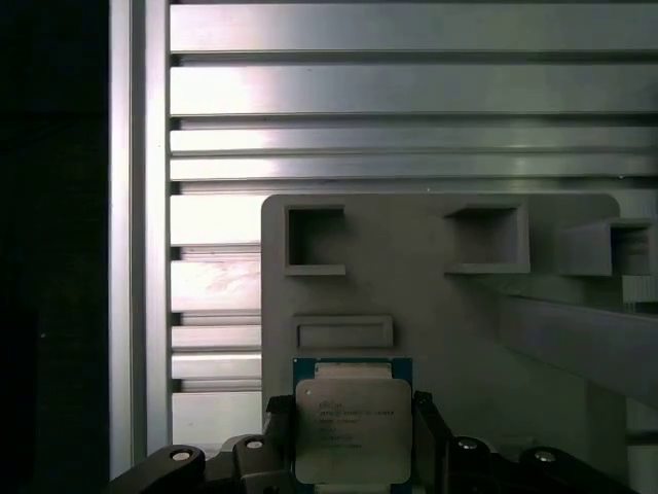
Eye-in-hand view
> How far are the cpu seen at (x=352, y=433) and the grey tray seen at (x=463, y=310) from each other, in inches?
4.9
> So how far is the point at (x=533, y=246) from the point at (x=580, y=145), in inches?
2.9
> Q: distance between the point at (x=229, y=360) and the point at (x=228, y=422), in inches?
1.5
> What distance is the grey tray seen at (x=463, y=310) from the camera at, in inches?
9.6
